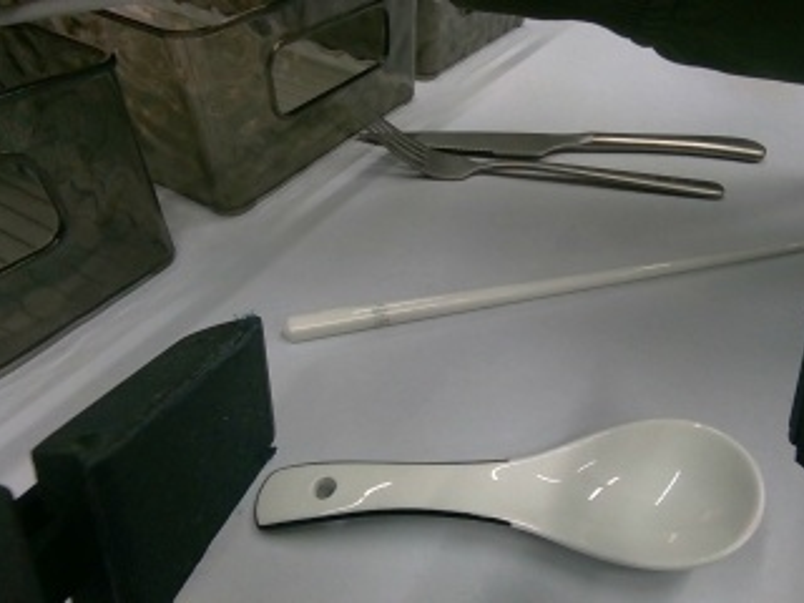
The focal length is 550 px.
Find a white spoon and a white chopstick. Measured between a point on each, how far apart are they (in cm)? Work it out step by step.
White spoon: pixel (541, 491), depth ≈ 14.6 cm
White chopstick: pixel (541, 287), depth ≈ 21.6 cm
Offset in the image plane ≈ 5.7 cm
Depth offset = 21.6 - 14.6 = 7.0 cm
Distance = sqrt(offset in the image plane^2 + depth offset^2) = sqrt(5.7^2 + 7.0^2) = 9.0 cm
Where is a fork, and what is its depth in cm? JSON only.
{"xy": [541, 169], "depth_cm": 27.6}
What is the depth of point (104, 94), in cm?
16.5
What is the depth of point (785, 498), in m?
0.164
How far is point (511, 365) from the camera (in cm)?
19.1
